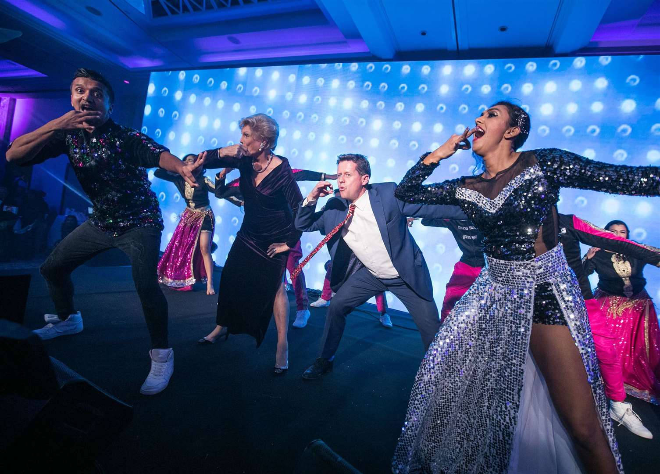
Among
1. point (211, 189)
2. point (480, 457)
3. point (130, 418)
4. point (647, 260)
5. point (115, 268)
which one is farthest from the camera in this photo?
point (115, 268)

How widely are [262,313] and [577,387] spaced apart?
197 centimetres

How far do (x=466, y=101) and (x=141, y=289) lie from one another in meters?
4.86

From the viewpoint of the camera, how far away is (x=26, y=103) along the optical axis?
9523mm

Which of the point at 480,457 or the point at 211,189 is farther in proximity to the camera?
the point at 211,189

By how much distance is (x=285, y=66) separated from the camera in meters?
6.18

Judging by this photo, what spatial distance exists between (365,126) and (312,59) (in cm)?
189

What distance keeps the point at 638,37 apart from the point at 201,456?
6.53 m

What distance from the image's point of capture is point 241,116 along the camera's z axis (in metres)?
6.48

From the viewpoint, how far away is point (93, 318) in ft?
10.9

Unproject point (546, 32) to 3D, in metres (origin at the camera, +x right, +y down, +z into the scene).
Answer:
(2.85, -2.69, 4.36)

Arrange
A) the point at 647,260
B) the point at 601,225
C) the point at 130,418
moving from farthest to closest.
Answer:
the point at 601,225 > the point at 647,260 > the point at 130,418

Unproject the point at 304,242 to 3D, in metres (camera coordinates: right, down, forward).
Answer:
(-0.45, 0.10, 5.87)

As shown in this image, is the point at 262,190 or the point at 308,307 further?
the point at 308,307

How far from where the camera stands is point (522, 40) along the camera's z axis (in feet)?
15.1

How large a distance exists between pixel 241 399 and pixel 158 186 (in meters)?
6.35

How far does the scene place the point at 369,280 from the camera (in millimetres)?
2588

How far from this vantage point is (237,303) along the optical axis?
263 cm

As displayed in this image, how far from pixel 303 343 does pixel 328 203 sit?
147 centimetres

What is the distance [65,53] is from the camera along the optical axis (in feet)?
22.6

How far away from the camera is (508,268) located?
148cm

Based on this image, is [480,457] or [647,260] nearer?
[480,457]

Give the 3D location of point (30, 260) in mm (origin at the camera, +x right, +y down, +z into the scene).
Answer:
(-5608, 440, 6227)
